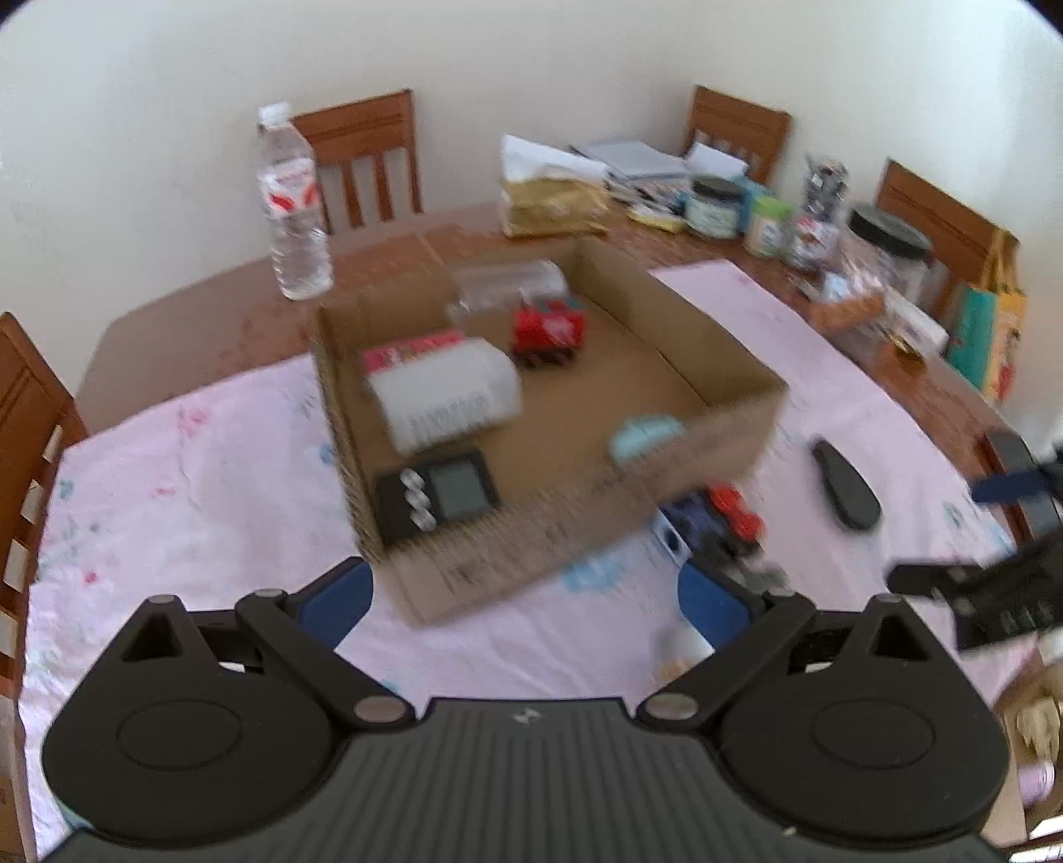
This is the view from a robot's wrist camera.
Input: To separate the red toy train at pixel (x=548, y=328) from the white bottle at pixel (x=286, y=175) by inserting the gripper between them, on which side of the white bottle at pixel (x=286, y=175) does it enter in the image, right or left?
Output: right
Input: Say someone nudges the white bottle at pixel (x=286, y=175) straight toward the middle of the picture. Would it slide left or right?
Output: right
Input: If pixels are streamed from the bottom row upward, does the white bottle at pixel (x=286, y=175) arrive before the red toy train at pixel (x=548, y=328)?
Output: no
Input: If a scanner read this picture from top to bottom, which of the white bottle at pixel (x=286, y=175) or the red toy train at pixel (x=548, y=328) would get scanned first?
Output: the white bottle
